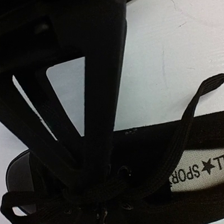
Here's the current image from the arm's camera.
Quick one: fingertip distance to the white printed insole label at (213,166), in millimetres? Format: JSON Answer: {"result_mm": 75}
